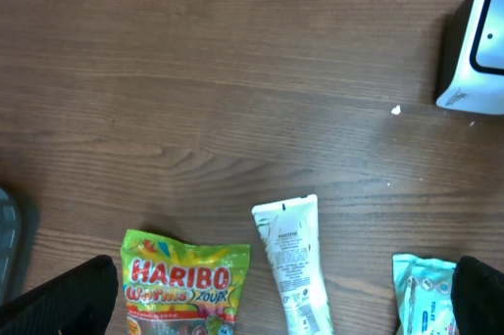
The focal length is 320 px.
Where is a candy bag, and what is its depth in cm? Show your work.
Pixel: (183, 278)
Edge pixels: (124, 284), (243, 284)
Apparent span = 243 - 124 = 119 px
True span: about 12.9 cm
Depth = focal length * true span / apparent span = 320 * 12.9 / 119 = 34.7 cm
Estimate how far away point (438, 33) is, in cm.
38.7
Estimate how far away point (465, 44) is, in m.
0.316
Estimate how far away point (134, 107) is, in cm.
40.3
